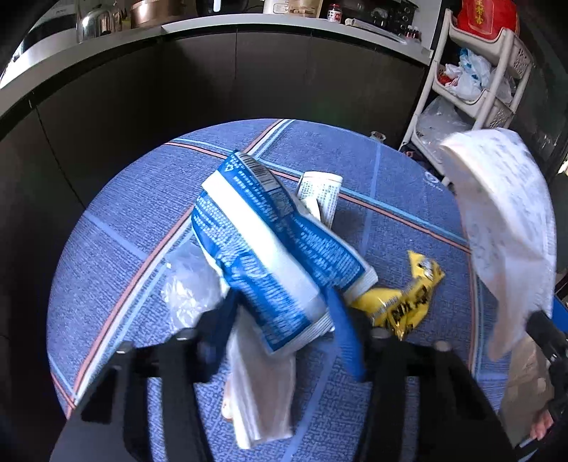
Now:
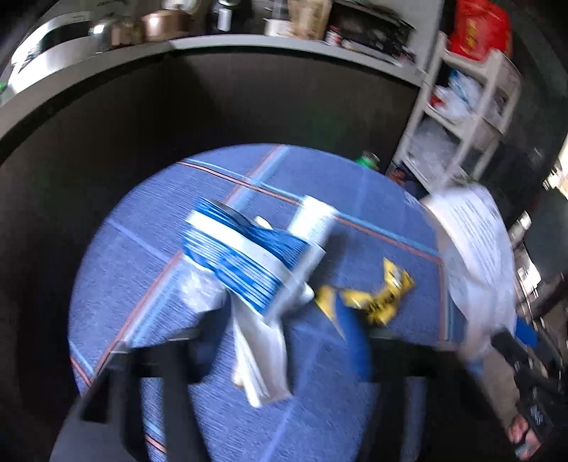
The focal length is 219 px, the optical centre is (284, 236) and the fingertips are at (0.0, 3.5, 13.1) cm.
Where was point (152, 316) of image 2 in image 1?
[125, 327]
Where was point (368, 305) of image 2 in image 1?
[399, 306]
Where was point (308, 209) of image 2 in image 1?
[313, 184]
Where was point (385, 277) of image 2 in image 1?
[414, 272]
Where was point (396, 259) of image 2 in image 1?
[422, 249]
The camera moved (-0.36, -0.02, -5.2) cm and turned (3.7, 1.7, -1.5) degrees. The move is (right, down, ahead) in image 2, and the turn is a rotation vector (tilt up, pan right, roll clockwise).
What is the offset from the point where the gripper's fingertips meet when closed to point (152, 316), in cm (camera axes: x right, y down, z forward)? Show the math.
Match in image 1: (125, 327)
Lens distortion: too large to triangulate
Depth: about 17.0 cm
Right of the camera: about -12.6 cm
Down from the camera: about 7.6 cm
Offset = (right, down, depth) - fingertips = (-12.6, 7.6, 17.0) - (0.0, 3.5, 13.1) = (-12.6, 4.1, 3.9) cm
Between the fingers? no
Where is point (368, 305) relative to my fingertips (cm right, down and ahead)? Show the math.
Match in image 1: (399, 306)
Lens distortion: too large to triangulate
Depth: about 20.3 cm
Right of the camera: about 8.5 cm
Down from the camera: about 7.0 cm
Offset = (right, down, depth) - fingertips = (8.5, 7.0, 20.3) - (0.0, 3.5, 13.1) = (8.5, 3.5, 7.2) cm
Between the fingers? no
